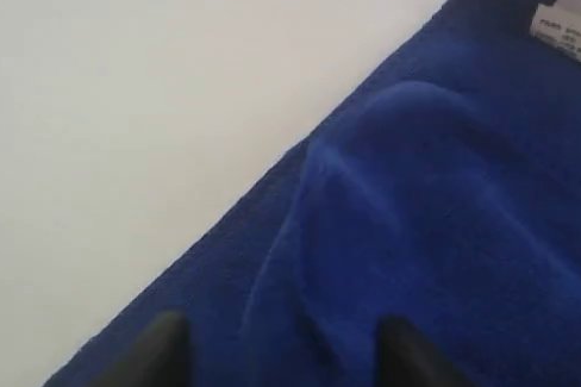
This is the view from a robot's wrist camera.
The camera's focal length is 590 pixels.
Where in the image can you see the white label? Write "can't see it" for anything that's not in the picture.
x=579, y=30
